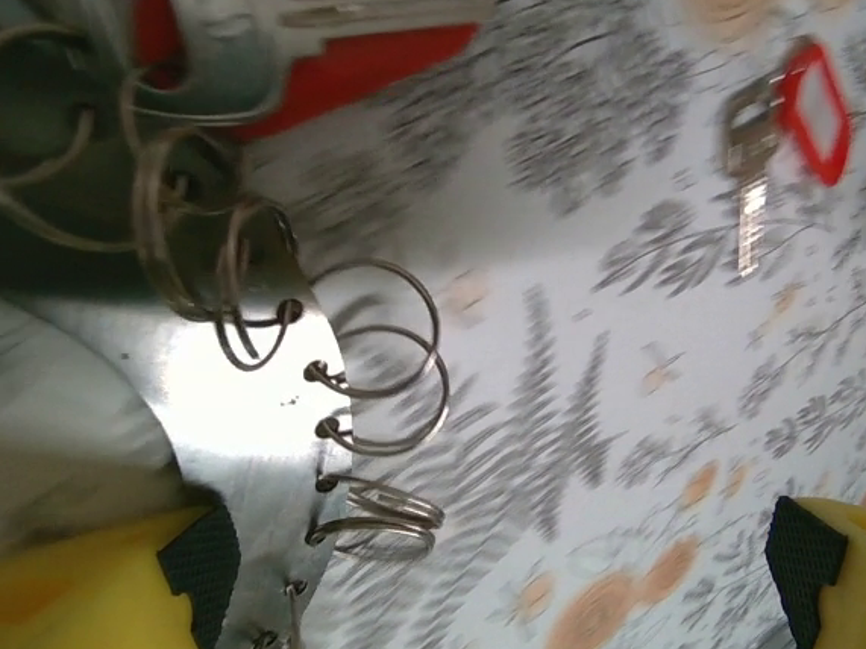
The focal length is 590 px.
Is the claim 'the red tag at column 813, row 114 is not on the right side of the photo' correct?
no
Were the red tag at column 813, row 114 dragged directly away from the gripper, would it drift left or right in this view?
right
